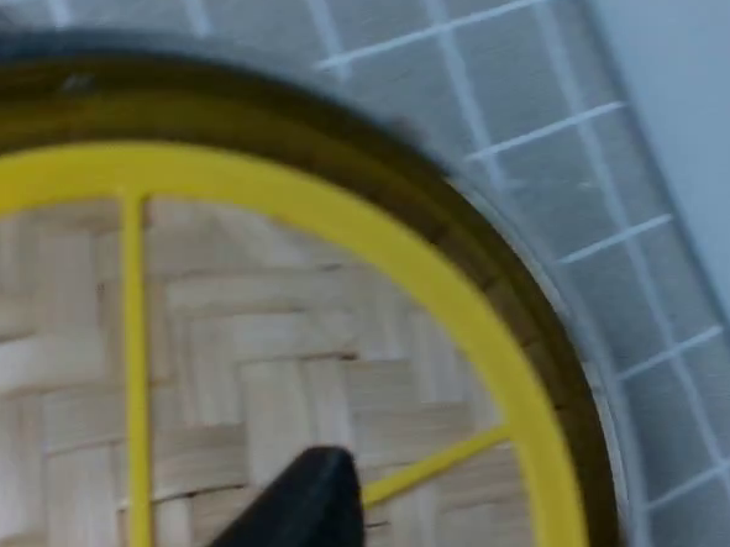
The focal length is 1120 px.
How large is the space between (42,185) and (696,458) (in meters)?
0.242

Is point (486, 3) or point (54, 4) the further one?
point (486, 3)

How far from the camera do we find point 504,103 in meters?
0.426

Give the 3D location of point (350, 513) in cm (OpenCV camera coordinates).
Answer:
(-0.1, 2.3, 11.0)

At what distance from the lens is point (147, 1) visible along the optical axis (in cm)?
39.8

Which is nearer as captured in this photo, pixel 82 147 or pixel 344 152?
pixel 82 147

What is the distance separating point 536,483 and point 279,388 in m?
0.074

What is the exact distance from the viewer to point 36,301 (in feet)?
0.956

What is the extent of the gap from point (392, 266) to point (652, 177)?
0.169 meters

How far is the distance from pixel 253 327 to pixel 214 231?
0.027m

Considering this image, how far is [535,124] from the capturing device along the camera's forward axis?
427 millimetres

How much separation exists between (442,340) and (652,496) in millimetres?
134

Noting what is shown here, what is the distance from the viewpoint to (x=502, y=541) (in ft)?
0.973

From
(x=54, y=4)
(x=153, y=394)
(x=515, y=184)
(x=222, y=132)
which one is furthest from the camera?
(x=515, y=184)

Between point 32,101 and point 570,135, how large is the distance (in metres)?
0.207

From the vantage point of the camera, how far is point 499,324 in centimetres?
31.4

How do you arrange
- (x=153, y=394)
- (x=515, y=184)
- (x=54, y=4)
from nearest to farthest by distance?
(x=153, y=394)
(x=54, y=4)
(x=515, y=184)

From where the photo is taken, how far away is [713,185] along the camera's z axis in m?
0.416

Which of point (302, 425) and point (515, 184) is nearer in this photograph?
point (302, 425)

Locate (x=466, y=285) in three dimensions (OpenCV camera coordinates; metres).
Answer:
(0.028, 0.004, 0.315)

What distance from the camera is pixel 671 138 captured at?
43.1cm

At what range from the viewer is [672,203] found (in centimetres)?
43.4

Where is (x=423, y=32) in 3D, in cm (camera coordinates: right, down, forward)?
(2.2, -9.1, 42.3)
